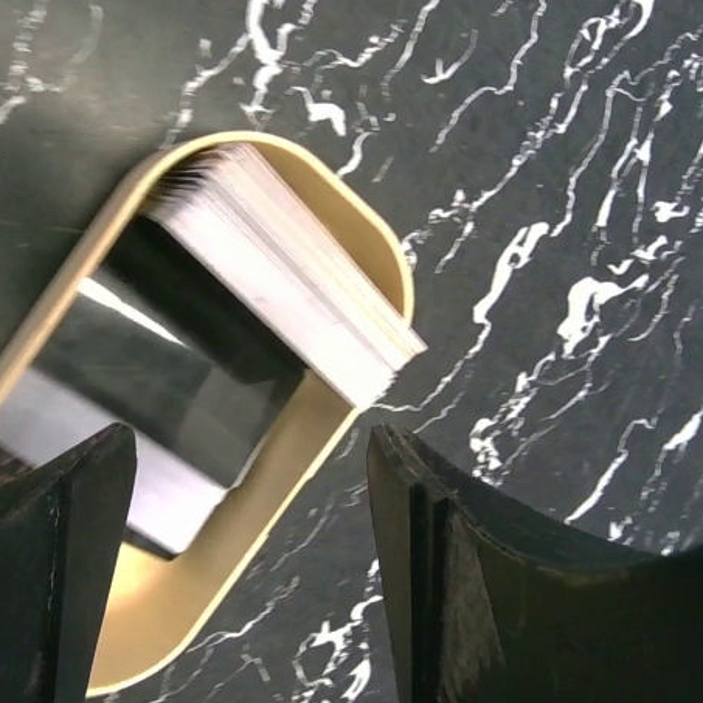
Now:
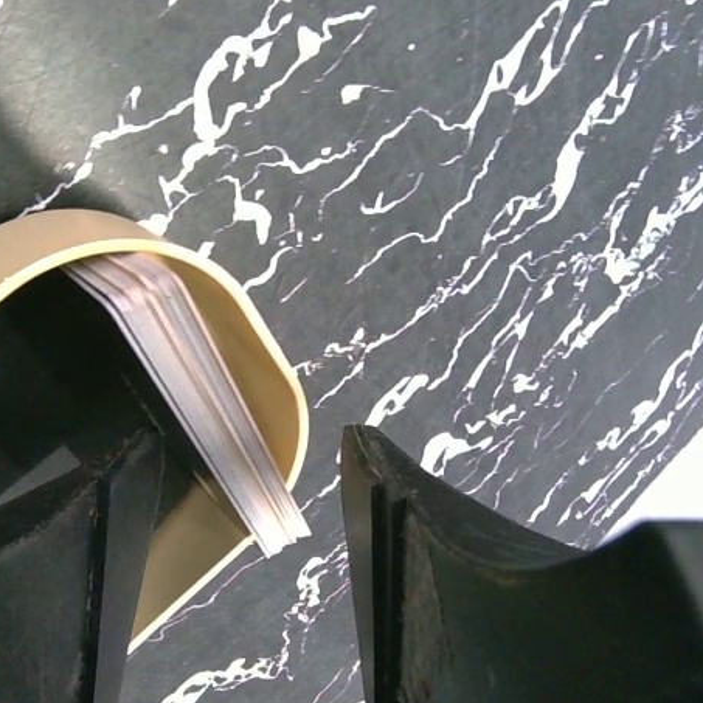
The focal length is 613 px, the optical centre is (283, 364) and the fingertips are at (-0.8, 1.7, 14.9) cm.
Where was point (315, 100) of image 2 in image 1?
out of view
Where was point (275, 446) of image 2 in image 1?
[386, 288]
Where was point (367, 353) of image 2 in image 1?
[473, 212]
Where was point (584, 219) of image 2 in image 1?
[686, 18]
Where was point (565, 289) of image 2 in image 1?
[687, 98]
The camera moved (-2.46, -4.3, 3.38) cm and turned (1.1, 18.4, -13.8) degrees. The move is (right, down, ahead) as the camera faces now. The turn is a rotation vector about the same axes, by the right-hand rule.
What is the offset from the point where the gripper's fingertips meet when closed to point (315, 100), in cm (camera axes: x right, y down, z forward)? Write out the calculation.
In image 1: out of view, so can't triangulate
Depth ≈ 17.8 cm
Right of the camera = (x − centre x) × depth / focal length = (315 − 283) × 17.8 / 613 = 0.9 cm
Down from the camera = (y − centre y) × depth / focal length = (100 − 364) × 17.8 / 613 = -7.7 cm
Offset = (right, down, depth) − fingertips = (0.9, -7.7, 17.8) − (-0.8, 1.7, 14.9) = (1.7, -9.4, 2.9) cm
Between the fingers? no
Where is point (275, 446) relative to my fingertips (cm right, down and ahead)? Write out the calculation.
In image 1: (386, 288)
Lens distortion: small
With the camera's turn undone = (386, 288) rotated by (-1.1, -18.4, 13.8) degrees = (203, 303)
Disparity in y = 303 − 446 = -143 px
Pixels from centre = 303 − 364 = -61 px
Depth = (focal length × move down − pixels from centre × move ahead) / disparity = (613 × (-4.3) − (-61) × 3.38) / (-143) = (-2635.9 − (-206.18)) / (-143) = -2429.72 / (-143) = 17.0 cm
Right of the camera = (x − centre x) × depth / focal length = (275 − 283) × 17.0 / 613 = -0.2 cm
Down from the camera = (y − centre y) × depth / focal length = (446 − 364) × 17.0 / 613 = 2.3 cm
Offset = (right, down, depth) − fingertips = (-0.2, 2.3, 17.0) − (-0.8, 1.7, 14.9) = (0.6, 0.6, 2.1) cm
Between the fingers? no
